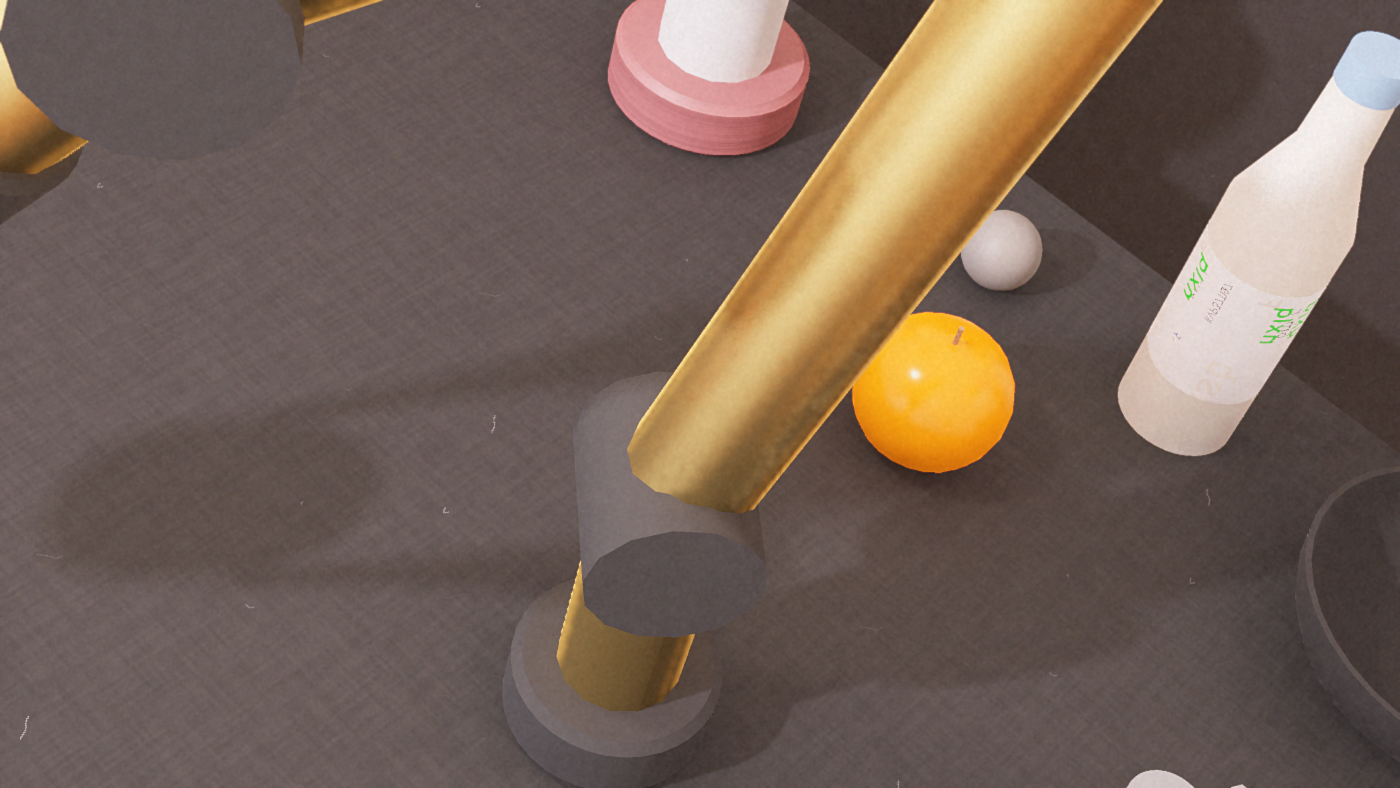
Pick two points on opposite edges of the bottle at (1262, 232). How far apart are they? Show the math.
Actual size ≈ 5.9 cm
Endpoints: (1218, 205), (1331, 276)
Size in pixels = √((1331 − 1218)² + (276 − 205)²) = 133 px
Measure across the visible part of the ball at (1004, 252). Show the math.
Actual size ≈ 4.0 cm
Endpoints: (979, 284), (1029, 222)
Size in pixels = √((1029 − 979)² + (284 − 222)²) = 80 px
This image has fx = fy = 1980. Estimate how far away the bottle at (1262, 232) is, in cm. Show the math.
Depth = focal length × actual size / size in pixels = 1980 × 5.9 / 133 = 87.8 cm
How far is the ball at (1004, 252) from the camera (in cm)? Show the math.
Depth = focal length × actual size / size in pixels = 1980 × 4.0 / 80 = 99.0 cm
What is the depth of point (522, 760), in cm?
78.8
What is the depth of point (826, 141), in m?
1.070
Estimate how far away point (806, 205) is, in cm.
60.1
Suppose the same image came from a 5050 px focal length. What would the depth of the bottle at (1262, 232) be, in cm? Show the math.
Depth = focal length × actual size / size in pixels = 5050 × 5.9 / 133 = 224.0 cm
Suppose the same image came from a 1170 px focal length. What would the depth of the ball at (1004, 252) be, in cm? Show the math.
Depth = focal length × actual size / size in pixels = 1170 × 4.0 / 80 = 58.5 cm
